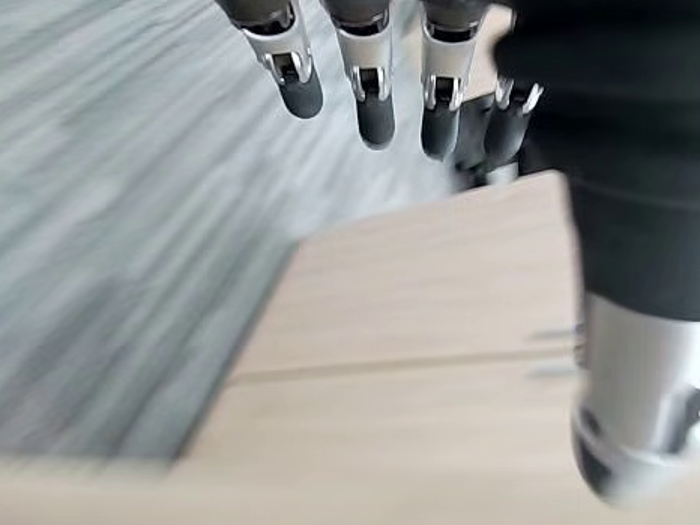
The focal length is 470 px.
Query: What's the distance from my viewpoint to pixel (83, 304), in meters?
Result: 0.765 m
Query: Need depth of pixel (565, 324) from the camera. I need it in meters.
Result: 0.605 m
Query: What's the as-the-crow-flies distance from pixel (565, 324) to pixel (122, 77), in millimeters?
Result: 850 mm
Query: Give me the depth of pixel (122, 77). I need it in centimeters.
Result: 88.6 cm
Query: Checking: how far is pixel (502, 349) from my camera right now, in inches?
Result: 24.6 in
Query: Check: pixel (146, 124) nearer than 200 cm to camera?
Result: yes
